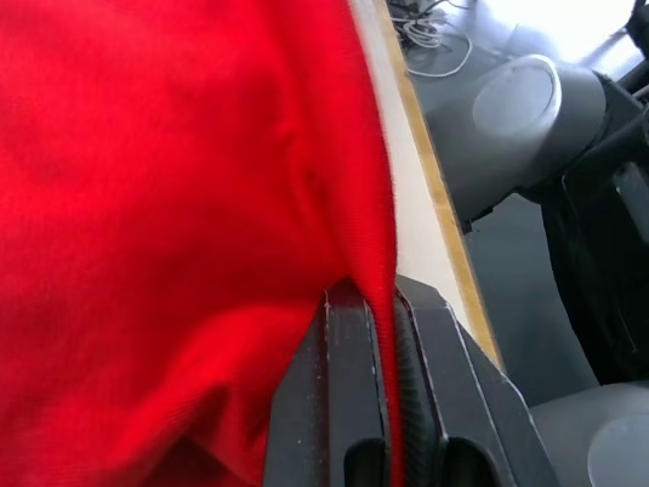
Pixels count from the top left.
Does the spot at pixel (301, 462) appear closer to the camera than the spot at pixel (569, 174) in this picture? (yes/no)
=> Yes.
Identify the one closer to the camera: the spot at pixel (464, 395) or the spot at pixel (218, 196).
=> spot at pixel (464, 395)
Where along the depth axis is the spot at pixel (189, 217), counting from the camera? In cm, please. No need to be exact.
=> 9
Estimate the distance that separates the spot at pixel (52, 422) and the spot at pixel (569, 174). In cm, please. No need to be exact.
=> 33
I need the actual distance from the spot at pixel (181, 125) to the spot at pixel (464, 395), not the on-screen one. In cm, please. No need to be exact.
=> 7
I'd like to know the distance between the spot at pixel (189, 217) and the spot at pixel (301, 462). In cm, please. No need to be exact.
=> 5
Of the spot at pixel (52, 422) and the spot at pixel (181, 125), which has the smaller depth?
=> spot at pixel (52, 422)
